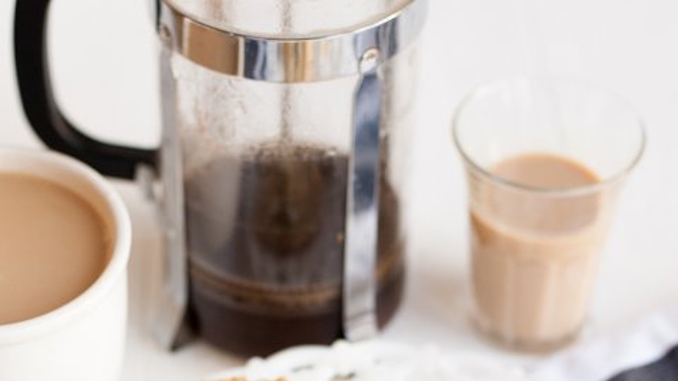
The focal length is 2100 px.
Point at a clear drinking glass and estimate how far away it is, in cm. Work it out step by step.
Location: (542, 201)
Opposite edges: (525, 349), (556, 78)
Size in pixels = √((556 - 525)² + (349 - 78)²) = 273 px
Real size ≈ 10.7 cm
Depth = focal length × real size / size in pixels = 2100 × 10.7 / 273 = 82.3 cm
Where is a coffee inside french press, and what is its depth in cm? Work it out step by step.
Location: (279, 249)
Opposite edges: (191, 306), (387, 175)
Size in pixels = √((387 - 191)² + (306 - 175)²) = 236 px
Real size ≈ 8.8 cm
Depth = focal length × real size / size in pixels = 2100 × 8.8 / 236 = 78.3 cm
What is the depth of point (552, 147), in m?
0.851
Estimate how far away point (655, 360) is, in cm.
81.4
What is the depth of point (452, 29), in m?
0.985
